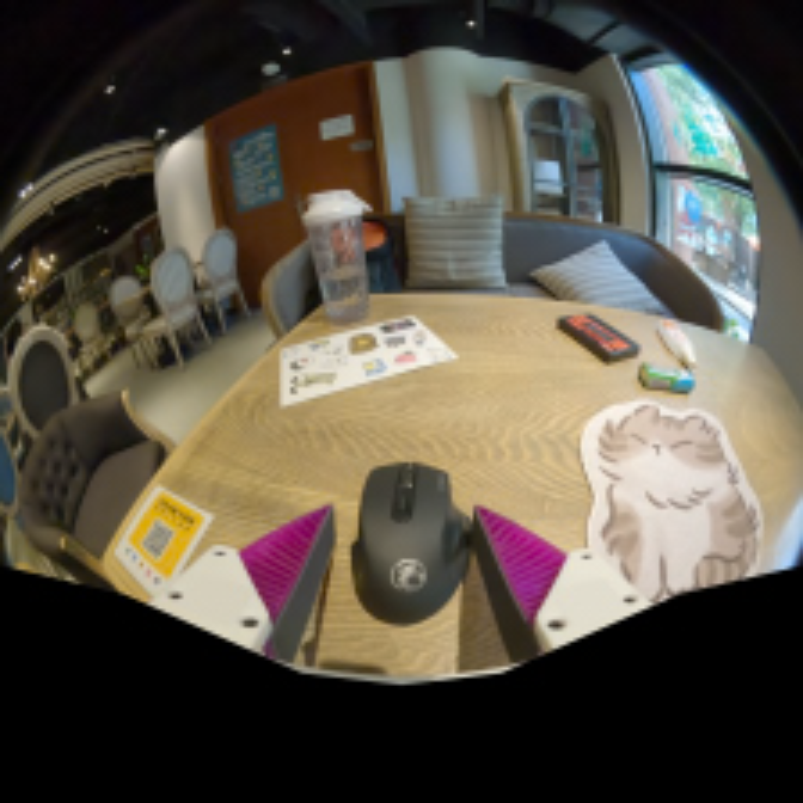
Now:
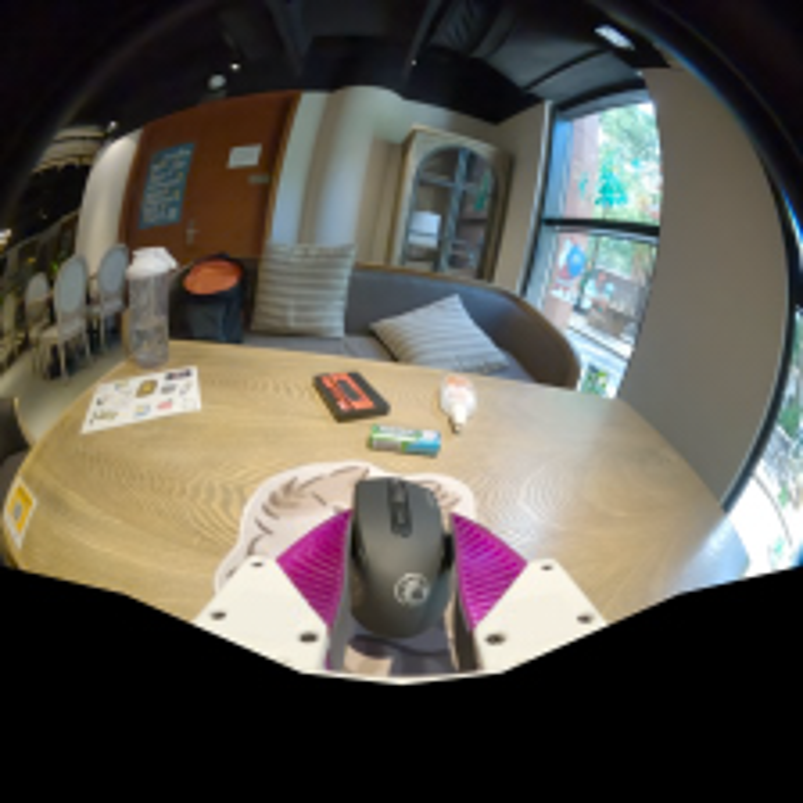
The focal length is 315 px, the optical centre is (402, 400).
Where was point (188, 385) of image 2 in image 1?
[420, 334]
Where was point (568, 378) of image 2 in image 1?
[714, 322]
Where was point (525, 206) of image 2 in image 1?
[633, 151]
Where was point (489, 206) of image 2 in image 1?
[598, 151]
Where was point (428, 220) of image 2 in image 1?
[549, 167]
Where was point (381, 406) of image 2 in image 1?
[633, 347]
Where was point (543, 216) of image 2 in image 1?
[653, 162]
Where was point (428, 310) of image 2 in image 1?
[583, 256]
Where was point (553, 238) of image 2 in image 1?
[667, 183]
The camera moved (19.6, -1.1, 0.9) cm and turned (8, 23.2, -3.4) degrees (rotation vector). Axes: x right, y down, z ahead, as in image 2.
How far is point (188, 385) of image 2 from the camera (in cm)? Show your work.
Match in image 1: (420, 334)
Lens distortion: too large to triangulate
Estimated depth ≈ 42.4 cm
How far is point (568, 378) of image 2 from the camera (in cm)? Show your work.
Match in image 1: (714, 322)
Lens distortion: too large to triangulate
Estimated depth ≈ 113.8 cm
